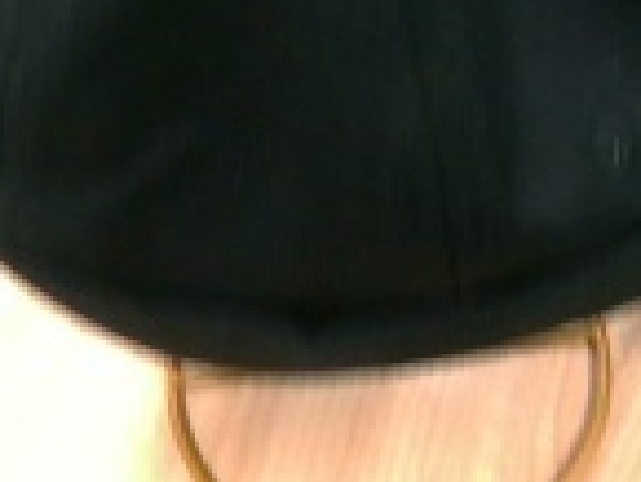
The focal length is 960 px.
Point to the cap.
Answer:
[342, 37]

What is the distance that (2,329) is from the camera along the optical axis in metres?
0.375

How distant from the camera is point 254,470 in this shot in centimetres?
32.8

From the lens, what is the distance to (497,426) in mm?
328

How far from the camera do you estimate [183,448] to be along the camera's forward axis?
0.333 m

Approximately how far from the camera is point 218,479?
327 mm

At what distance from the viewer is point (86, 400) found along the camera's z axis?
0.352m

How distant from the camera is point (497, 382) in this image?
13.27 inches

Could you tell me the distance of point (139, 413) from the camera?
1.135ft
